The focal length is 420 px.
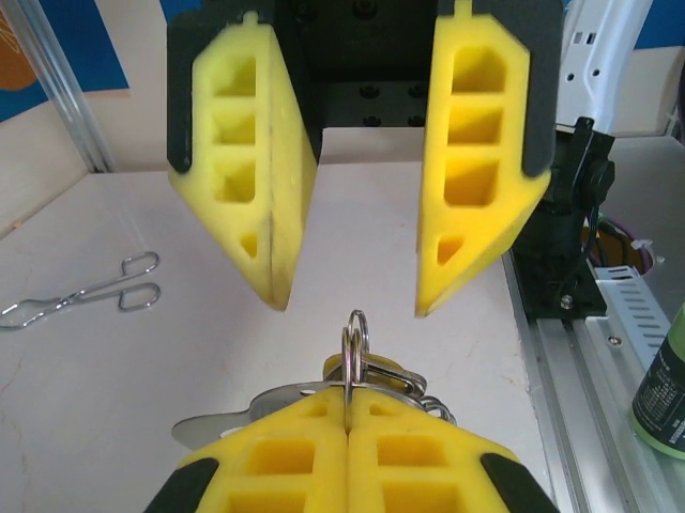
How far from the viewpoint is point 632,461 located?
0.921 ft

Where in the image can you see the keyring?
[354, 326]

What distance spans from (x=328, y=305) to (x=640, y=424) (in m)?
0.272

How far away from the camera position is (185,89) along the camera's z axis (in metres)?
0.095

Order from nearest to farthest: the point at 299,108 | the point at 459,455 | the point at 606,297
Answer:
1. the point at 459,455
2. the point at 299,108
3. the point at 606,297

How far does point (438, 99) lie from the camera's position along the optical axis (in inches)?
3.40

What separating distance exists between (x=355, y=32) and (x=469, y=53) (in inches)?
1.68

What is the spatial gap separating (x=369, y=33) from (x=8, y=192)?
0.781 meters

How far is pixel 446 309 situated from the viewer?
40.9cm

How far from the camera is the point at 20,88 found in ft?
2.284

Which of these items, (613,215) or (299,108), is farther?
(613,215)

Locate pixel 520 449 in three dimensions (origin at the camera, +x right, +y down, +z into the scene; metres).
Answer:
(0.125, 0.137, 0.294)

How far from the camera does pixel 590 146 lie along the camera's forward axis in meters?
0.346

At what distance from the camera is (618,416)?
30.6cm

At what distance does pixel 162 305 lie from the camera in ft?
1.512

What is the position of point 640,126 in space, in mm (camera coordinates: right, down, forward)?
(467, -203, 654)

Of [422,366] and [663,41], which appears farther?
[663,41]

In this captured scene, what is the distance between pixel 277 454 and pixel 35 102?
2.906 feet
